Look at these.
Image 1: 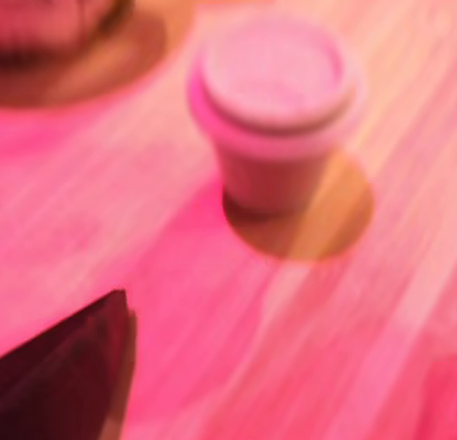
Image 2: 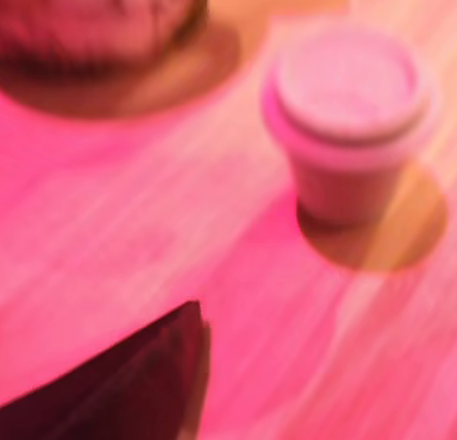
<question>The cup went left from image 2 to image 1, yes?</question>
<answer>Yes</answer>
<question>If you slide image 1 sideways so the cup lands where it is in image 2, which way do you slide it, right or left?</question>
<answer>Right</answer>
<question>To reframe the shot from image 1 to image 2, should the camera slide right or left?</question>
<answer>Left</answer>
